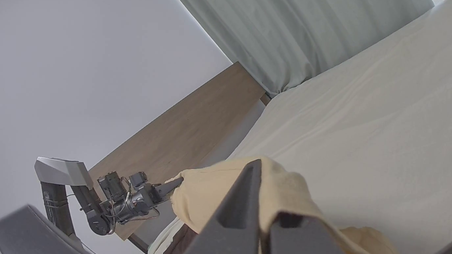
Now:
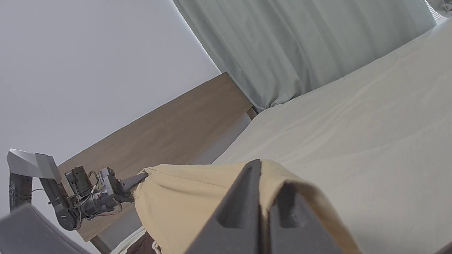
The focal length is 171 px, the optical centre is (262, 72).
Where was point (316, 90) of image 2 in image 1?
[326, 72]
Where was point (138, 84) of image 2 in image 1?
[156, 81]
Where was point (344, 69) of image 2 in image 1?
[350, 50]
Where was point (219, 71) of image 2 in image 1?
[230, 62]
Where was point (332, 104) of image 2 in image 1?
[344, 83]
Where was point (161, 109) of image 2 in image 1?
[182, 103]
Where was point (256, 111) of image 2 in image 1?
[269, 96]
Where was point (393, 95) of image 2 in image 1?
[398, 71]
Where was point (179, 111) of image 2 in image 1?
[199, 103]
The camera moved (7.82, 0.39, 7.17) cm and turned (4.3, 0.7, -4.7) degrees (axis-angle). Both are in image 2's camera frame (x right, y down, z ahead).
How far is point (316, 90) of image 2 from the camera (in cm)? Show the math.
Match in image 1: (326, 72)
Lens distortion: small
Without the rotation = (326, 72) rotated by (-4.3, -0.7, 4.7) degrees = (323, 90)
Disparity in x = 323 − 316 = 7 px, too small to triangulate
Depth by eye ≈ 110.0 cm
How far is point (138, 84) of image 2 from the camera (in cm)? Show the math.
Match in image 1: (156, 81)
Lens distortion: too large to triangulate
Depth by eye ≈ 103.0 cm
